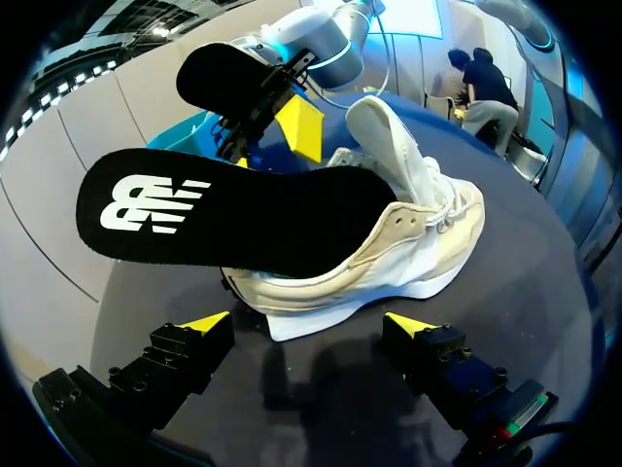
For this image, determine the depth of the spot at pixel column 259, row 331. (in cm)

19.0 centimetres

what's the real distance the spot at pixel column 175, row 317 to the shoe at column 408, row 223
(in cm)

28.0 centimetres

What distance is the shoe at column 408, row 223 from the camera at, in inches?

4.7 inches

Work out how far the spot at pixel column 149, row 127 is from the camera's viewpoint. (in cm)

152.1 centimetres

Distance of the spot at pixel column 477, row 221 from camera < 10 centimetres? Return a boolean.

False

